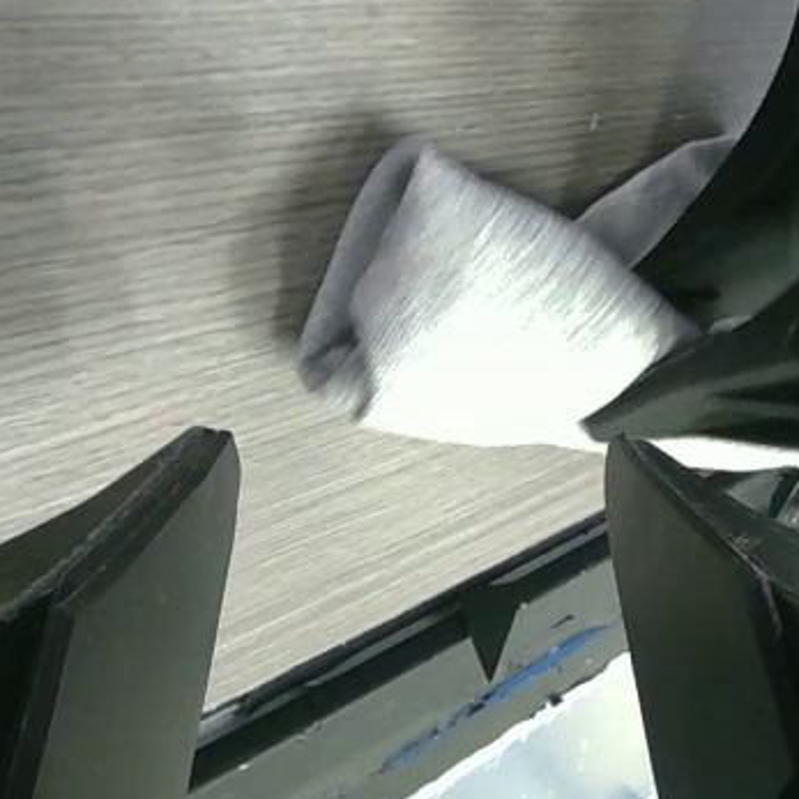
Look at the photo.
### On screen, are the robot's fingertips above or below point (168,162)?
Below.

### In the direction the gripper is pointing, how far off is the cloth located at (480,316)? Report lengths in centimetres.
4.6 centimetres.

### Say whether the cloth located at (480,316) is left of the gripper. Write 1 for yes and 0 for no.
0

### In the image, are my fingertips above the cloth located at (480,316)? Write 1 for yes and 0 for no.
0.

